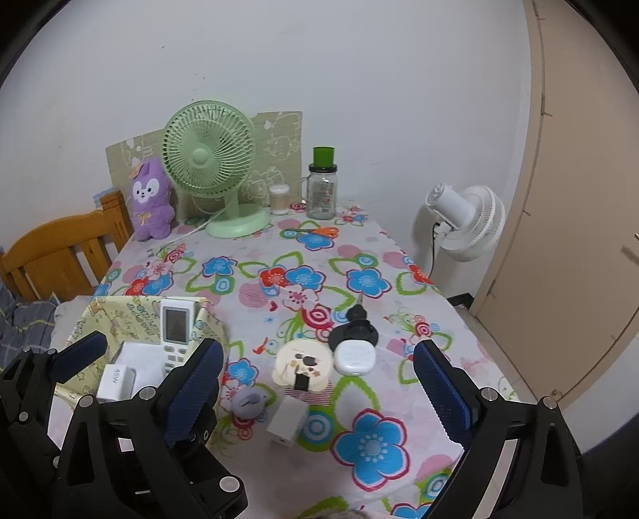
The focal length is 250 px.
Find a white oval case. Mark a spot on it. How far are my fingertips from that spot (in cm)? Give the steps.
Where the fingertips would meet: pixel (319, 341), depth ≈ 12.9 cm
White oval case: pixel (354, 357), depth ≈ 28.2 cm
Ahead = object depth - fingertip depth = 28.2 - 12.9 = 15.3 cm
Right of the fingertips ≈ 4.4 cm
Down from the fingertips ≈ 6.5 cm
Distance = sqrt(ahead^2 + right^2 + down^2) = sqrt(15.3^2 + 4.4^2 + 6.5^2) = 17.2 cm
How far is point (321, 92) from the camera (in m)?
0.545
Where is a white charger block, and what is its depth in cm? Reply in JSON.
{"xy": [286, 423], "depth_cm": 20.2}
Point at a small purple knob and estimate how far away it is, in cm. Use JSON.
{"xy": [249, 403], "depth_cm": 24.1}
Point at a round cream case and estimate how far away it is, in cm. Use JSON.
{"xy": [302, 361], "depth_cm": 29.1}
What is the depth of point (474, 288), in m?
1.296
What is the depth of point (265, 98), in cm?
52.2
